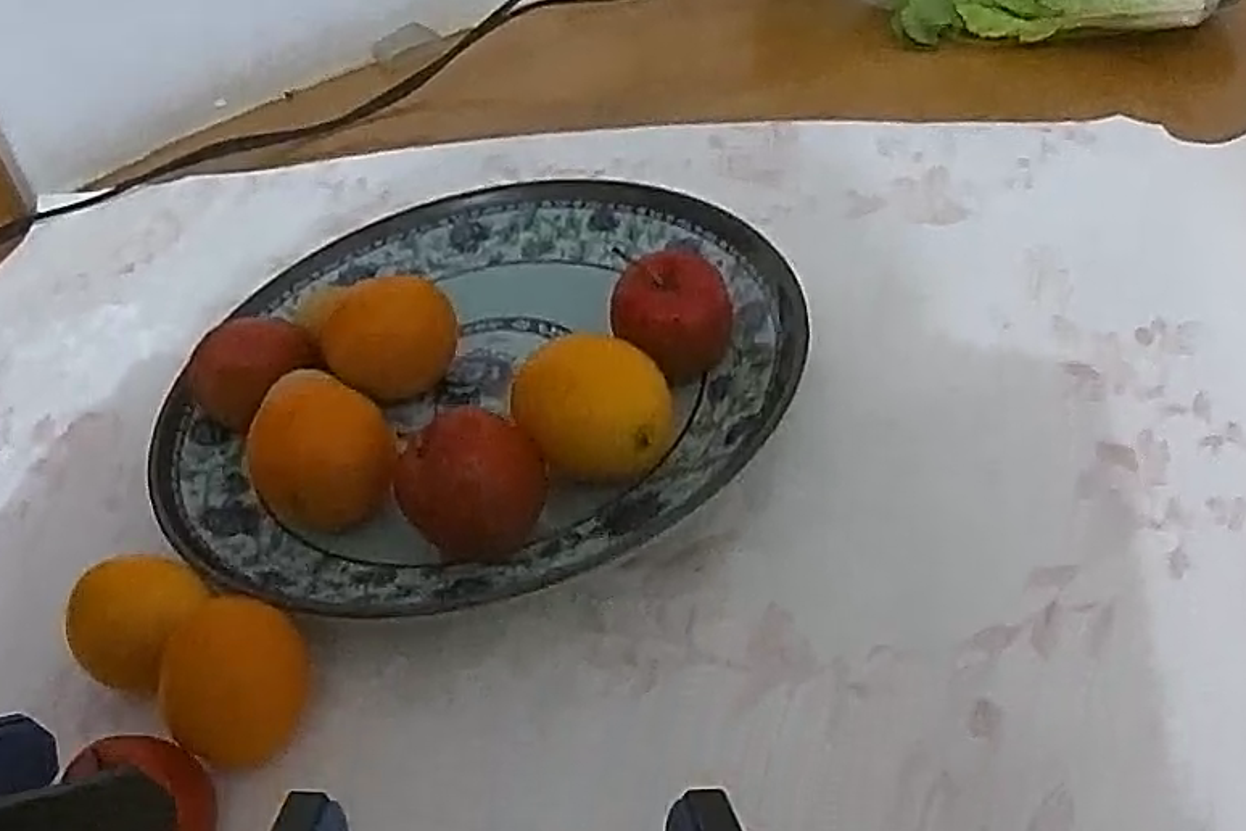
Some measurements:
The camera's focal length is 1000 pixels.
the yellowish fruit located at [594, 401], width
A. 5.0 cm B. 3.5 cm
B.

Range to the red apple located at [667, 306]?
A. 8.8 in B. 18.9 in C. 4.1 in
A.

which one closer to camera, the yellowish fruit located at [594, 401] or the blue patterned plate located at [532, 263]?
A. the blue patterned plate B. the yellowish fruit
B.

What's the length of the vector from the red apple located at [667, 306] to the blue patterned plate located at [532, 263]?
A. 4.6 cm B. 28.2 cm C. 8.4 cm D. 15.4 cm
C.

